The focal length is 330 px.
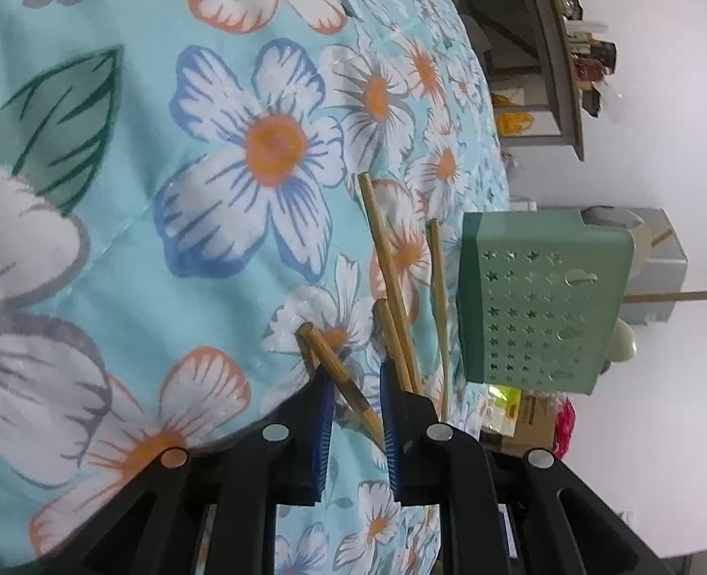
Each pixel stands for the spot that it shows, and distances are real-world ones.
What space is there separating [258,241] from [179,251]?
0.80 inches

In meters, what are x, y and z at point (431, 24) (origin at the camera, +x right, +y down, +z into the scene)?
(0.061, -0.206, 0.195)

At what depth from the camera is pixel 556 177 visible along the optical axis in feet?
6.428

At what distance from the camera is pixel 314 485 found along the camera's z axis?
65 mm

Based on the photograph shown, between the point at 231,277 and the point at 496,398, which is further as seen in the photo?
the point at 496,398

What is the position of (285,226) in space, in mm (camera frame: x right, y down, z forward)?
(-17, -15, 82)

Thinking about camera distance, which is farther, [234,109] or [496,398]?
[496,398]

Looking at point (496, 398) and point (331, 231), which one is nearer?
point (331, 231)

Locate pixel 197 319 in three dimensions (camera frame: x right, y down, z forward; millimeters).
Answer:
(-32, 7, 64)

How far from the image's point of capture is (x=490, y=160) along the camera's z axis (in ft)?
1.148

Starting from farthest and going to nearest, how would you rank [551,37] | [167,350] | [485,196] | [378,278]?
[551,37]
[485,196]
[378,278]
[167,350]

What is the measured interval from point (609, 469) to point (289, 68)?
225.0 centimetres

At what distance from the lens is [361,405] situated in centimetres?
11.5

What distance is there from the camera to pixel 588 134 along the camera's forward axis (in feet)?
5.353

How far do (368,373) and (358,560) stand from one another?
108 millimetres

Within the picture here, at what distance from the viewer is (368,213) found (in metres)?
0.124

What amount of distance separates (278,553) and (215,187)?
111mm

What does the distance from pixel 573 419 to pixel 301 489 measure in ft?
6.351

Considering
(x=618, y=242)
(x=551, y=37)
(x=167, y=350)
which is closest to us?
(x=167, y=350)

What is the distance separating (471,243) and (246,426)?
7.96 inches

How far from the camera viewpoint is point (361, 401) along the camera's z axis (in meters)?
0.114

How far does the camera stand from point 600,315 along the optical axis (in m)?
0.208

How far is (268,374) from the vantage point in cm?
8.3
